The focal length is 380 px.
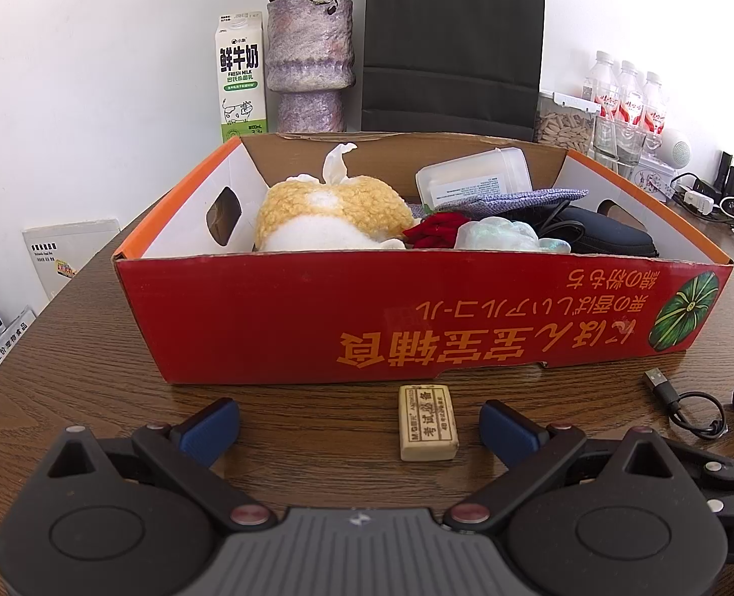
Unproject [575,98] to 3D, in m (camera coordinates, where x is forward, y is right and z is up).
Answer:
(0.438, 0.309, 0.298)

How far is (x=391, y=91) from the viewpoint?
1.542 ft

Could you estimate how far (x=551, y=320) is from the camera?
15.1 centimetres

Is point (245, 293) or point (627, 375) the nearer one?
point (245, 293)

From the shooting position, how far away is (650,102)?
18.60 inches

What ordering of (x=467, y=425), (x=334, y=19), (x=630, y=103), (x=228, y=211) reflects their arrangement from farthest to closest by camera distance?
(x=630, y=103) → (x=334, y=19) → (x=228, y=211) → (x=467, y=425)

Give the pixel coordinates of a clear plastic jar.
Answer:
(473, 177)

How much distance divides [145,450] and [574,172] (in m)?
0.388

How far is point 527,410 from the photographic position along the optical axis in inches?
6.17

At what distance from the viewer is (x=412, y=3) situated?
398 millimetres

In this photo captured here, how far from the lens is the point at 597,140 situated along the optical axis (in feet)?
1.504

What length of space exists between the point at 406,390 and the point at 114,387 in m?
0.148

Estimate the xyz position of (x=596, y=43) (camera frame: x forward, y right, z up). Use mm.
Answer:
(460, 410, 460)

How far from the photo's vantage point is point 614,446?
0.269 feet

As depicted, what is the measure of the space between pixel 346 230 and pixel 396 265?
0.226 ft

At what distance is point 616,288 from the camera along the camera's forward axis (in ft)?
0.468

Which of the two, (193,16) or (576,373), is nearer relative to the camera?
(576,373)

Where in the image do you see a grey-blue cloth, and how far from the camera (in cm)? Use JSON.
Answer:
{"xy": [515, 200], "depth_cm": 19.6}

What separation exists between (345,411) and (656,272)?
0.523ft
